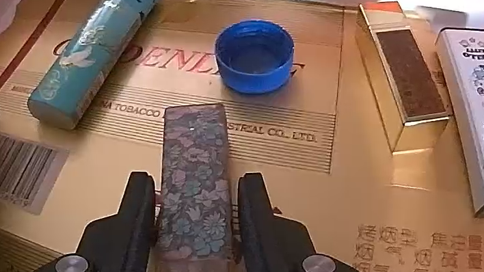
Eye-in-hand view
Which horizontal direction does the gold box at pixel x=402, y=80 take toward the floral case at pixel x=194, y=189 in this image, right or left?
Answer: left
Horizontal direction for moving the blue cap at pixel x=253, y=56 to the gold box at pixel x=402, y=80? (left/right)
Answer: right
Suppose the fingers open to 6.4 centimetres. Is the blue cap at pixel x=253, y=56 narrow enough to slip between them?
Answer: yes
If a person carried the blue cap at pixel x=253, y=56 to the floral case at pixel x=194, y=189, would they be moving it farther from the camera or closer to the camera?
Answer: closer
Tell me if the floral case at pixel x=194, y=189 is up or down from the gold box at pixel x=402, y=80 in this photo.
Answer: down
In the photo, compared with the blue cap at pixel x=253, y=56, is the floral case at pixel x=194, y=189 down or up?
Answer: down
